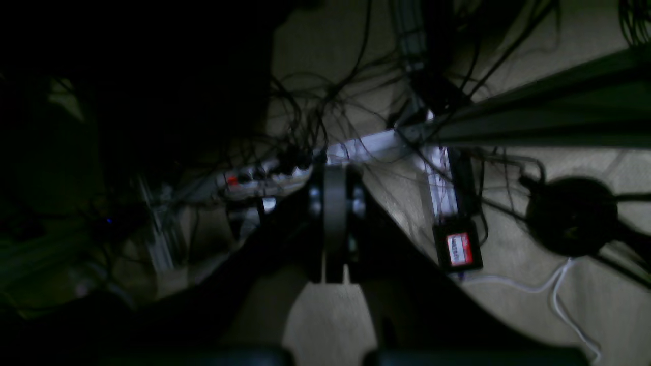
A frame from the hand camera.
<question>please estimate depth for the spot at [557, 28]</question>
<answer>22.3 inches</answer>
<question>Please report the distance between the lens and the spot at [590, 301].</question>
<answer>27.4 inches</answer>
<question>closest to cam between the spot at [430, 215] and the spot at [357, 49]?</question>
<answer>the spot at [357, 49]</answer>
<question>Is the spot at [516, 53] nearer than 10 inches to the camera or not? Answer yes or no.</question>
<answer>no</answer>
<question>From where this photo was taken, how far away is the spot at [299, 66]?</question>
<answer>24.3 inches</answer>
